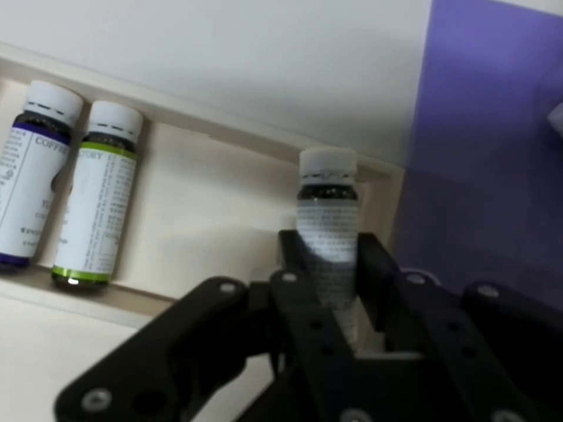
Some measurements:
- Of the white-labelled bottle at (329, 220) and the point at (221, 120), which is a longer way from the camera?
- The point at (221, 120)
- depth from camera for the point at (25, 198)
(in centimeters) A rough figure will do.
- Approx. 17 cm
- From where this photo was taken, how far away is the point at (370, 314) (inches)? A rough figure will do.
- Approx. 6 in
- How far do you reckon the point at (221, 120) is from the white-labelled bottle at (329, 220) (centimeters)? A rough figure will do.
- Approx. 7 cm
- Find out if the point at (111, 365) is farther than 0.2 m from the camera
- No
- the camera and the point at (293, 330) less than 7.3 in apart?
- Yes
